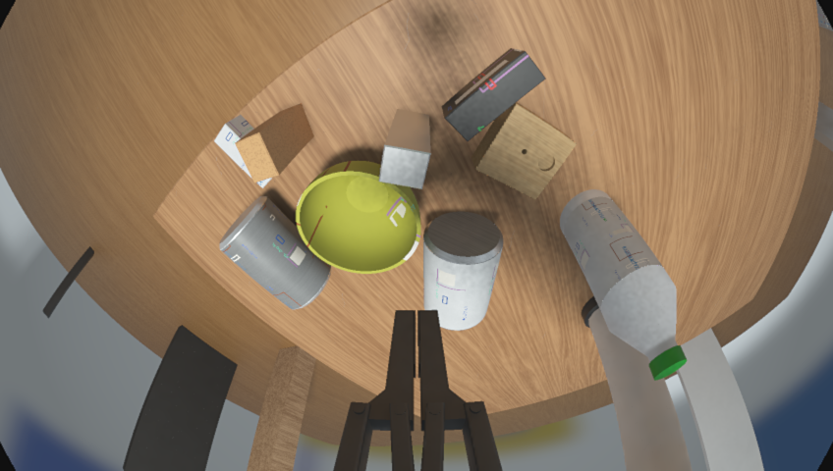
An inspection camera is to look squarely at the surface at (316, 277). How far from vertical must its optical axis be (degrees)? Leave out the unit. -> 65
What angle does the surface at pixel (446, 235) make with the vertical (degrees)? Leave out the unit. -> 0
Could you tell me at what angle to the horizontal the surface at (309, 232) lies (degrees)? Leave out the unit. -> 85
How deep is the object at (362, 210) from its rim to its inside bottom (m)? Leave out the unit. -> 0.055
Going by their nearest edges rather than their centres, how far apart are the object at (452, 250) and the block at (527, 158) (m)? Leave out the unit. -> 0.040
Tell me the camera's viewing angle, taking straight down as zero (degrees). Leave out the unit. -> 39
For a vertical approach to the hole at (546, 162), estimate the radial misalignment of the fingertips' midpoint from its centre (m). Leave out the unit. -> 0.112
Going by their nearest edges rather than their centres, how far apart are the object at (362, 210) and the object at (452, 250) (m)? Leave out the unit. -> 0.008
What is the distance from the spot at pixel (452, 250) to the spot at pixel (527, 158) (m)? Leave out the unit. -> 0.101
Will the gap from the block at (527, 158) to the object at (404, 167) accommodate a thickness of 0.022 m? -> yes
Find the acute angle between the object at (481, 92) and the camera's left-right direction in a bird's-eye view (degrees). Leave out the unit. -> 45
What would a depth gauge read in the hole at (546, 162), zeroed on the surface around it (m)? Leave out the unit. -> 0.004
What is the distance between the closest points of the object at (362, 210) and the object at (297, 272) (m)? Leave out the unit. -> 0.024
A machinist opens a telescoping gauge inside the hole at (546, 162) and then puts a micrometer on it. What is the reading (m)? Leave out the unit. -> 0.016
